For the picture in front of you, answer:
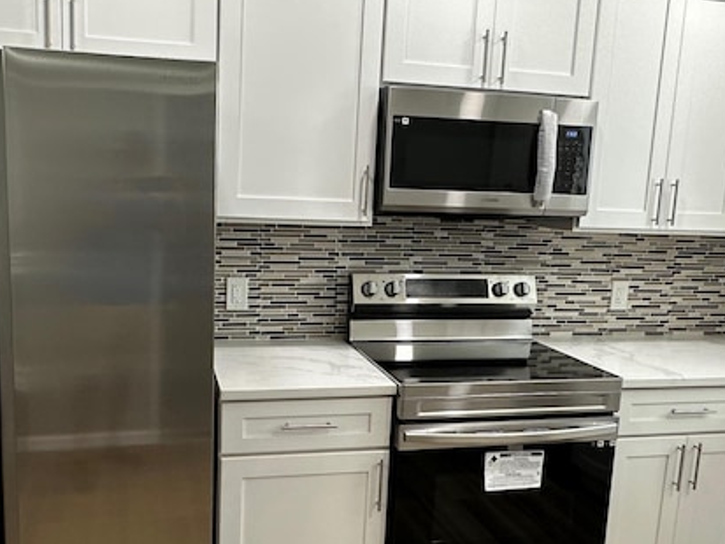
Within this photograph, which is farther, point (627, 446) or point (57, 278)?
point (627, 446)

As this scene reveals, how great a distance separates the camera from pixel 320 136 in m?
2.19

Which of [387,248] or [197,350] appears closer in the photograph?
[197,350]

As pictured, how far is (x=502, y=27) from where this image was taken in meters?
2.29

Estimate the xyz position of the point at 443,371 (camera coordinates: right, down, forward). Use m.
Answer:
(0.26, 0.33, 2.25)

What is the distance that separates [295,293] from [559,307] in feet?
3.65

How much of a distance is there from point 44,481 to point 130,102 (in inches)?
36.9

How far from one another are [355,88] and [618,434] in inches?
56.7

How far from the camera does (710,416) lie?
241cm

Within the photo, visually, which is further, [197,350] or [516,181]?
[516,181]

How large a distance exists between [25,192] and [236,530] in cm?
115

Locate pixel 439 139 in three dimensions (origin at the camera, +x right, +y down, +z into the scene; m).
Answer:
(0.25, -0.43, 2.23)

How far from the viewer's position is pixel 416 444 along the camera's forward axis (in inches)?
81.1

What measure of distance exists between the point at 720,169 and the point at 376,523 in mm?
1822

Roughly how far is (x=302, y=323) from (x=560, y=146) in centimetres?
111

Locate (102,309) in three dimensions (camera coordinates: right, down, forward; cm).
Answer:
(-62, 9, 157)

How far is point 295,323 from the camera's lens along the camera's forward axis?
8.33 feet

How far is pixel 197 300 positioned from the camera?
164 cm

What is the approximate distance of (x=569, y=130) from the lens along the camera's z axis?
234 centimetres

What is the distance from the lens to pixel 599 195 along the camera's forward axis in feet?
8.22

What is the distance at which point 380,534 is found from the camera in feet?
6.94
